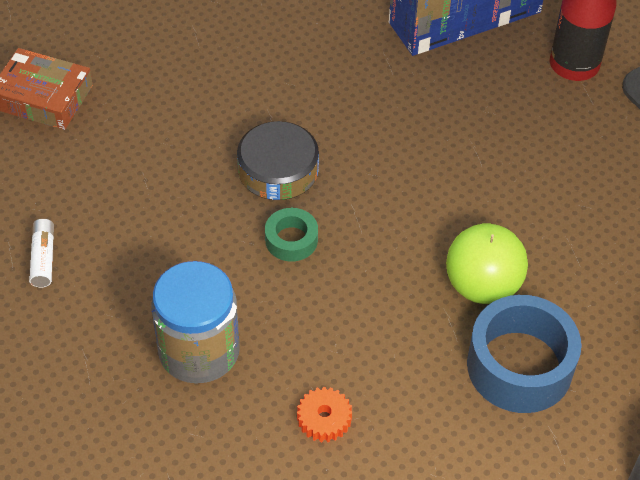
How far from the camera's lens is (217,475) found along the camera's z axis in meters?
1.186

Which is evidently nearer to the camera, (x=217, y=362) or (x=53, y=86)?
(x=217, y=362)

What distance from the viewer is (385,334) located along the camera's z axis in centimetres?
127.7

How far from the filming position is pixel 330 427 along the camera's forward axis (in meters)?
1.201

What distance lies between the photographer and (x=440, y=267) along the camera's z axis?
1.325m

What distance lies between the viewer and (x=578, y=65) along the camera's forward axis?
1460mm

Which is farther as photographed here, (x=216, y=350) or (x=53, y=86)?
(x=53, y=86)

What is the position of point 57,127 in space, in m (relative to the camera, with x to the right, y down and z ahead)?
(-0.283, -0.122, 1.426)

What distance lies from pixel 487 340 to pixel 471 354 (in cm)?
4.1

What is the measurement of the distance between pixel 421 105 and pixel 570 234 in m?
0.227

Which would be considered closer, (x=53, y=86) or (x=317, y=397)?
(x=317, y=397)

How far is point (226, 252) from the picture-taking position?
1332mm

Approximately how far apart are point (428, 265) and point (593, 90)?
31.0 centimetres

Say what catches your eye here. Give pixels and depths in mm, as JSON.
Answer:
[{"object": "gear", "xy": [328, 423], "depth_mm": 1204}, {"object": "box", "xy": [43, 88], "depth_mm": 1421}]

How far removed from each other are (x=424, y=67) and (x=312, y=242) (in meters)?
0.289

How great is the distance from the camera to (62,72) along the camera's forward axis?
4.710 ft

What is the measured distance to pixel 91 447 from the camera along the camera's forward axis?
120.1cm

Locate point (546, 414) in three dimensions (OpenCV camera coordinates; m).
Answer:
(0.211, 0.162, 1.228)
